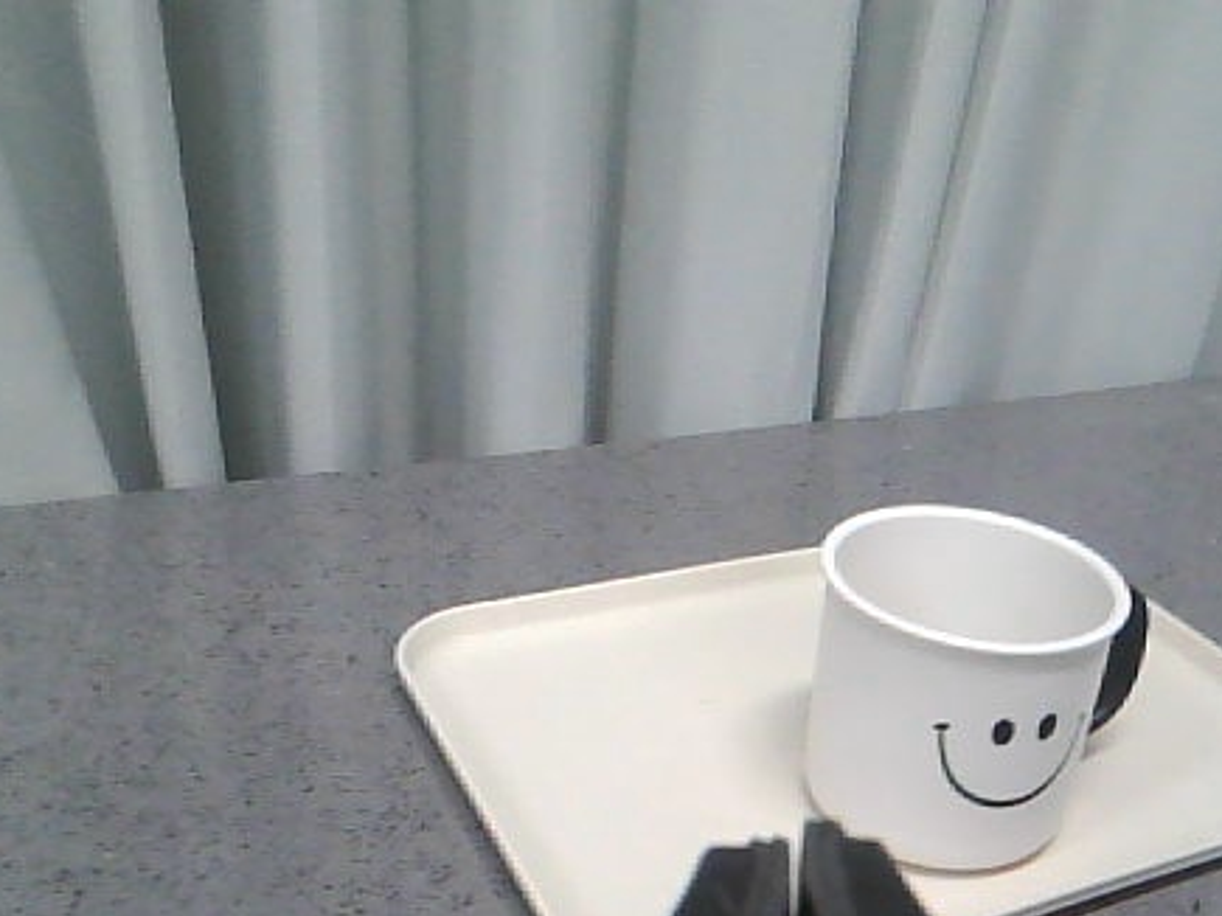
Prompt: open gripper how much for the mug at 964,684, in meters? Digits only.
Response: 0.085

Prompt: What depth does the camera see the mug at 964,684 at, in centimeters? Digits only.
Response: 38.1

